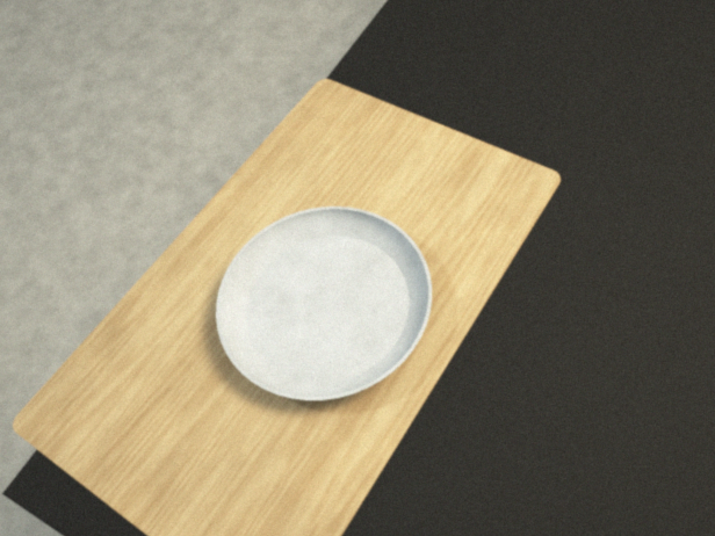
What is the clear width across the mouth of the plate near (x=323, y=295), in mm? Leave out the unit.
178

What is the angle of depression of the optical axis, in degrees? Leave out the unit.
58

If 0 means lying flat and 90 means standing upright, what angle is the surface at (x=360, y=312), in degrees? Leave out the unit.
0

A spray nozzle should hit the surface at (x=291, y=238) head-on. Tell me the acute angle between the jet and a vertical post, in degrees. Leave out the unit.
35

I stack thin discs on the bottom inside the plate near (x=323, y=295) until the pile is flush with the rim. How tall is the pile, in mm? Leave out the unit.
18

